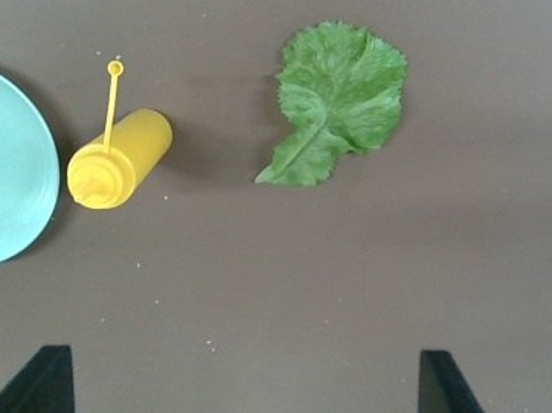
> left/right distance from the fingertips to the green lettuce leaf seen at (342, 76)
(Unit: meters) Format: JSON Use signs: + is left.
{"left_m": -0.060}
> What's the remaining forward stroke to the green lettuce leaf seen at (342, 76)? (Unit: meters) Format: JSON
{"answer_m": 0.371}
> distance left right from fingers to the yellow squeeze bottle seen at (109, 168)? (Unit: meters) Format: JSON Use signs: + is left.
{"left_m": 0.110}
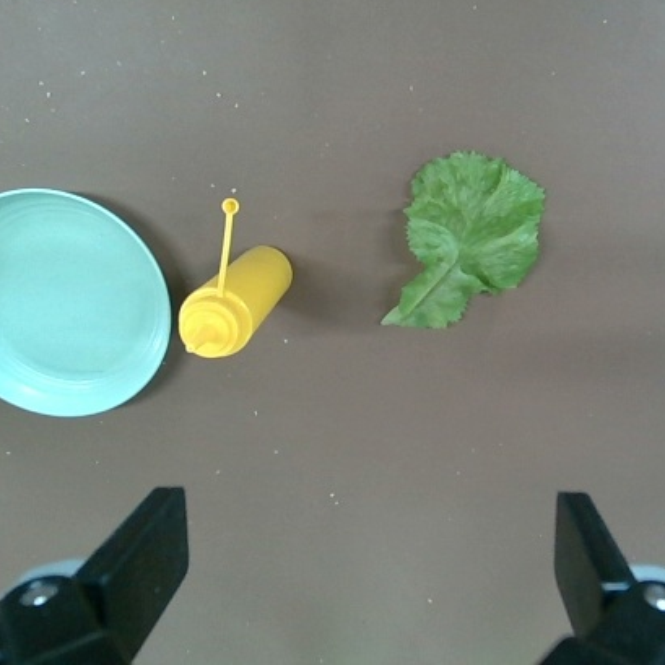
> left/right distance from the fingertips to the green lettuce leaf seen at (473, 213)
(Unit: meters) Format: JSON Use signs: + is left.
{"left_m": -0.059}
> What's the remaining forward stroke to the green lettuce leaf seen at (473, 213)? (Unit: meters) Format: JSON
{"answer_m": 0.365}
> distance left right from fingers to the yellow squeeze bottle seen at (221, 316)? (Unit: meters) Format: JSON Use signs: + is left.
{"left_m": 0.110}
